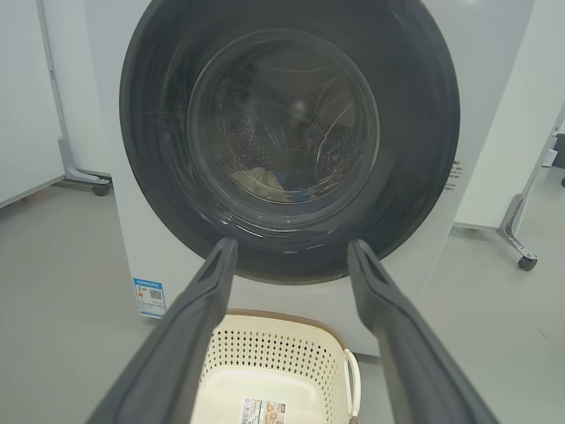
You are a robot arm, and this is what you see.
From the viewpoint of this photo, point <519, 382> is 63 cm away.
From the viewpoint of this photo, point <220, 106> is 47 cm away.
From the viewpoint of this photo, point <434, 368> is 6 cm away.
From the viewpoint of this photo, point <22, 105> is 105 cm away.
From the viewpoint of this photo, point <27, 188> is 113 cm away.
